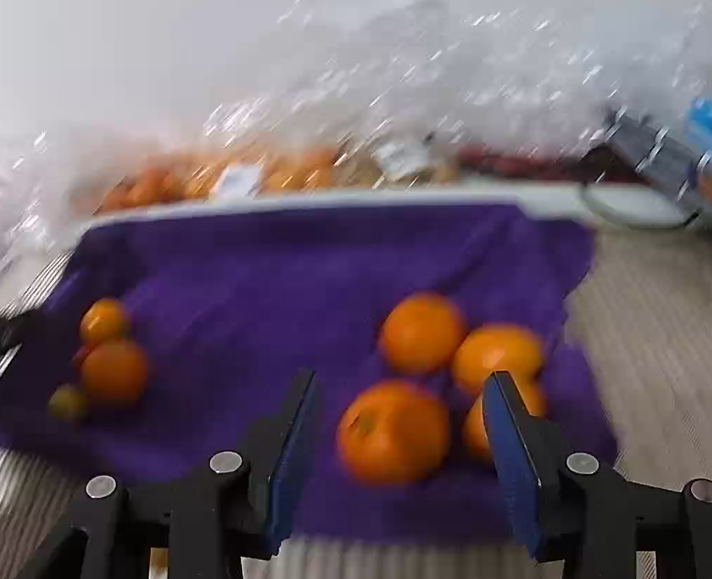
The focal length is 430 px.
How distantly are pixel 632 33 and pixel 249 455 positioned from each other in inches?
19.81

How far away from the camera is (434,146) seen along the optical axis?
0.372 metres

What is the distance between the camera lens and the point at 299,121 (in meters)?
0.406

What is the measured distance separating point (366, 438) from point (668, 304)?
21.4cm

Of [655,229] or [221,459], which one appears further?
[655,229]

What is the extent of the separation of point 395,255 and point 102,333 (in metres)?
0.205

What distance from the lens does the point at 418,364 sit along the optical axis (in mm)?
200

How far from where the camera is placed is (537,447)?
0.079 meters

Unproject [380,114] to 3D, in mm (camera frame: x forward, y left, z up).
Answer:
(377, -20, 163)

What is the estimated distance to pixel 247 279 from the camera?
299 mm

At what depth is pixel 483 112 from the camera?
1.113ft

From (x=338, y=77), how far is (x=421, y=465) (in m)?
0.373

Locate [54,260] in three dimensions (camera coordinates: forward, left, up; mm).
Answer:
(389, 336, 28)

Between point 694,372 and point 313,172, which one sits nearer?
point 694,372

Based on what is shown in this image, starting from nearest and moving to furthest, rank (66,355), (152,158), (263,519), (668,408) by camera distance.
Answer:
(263,519) < (668,408) < (66,355) < (152,158)

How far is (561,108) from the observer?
31.1 centimetres

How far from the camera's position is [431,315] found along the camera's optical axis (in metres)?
0.204

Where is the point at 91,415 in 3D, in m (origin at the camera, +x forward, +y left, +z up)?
(0.217, 0.162, -0.077)

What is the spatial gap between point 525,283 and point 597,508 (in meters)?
0.177

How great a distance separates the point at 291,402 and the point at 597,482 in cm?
6.9

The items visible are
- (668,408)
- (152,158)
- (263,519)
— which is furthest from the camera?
(152,158)

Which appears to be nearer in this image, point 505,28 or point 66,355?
point 66,355

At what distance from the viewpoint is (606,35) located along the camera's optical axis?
0.334m
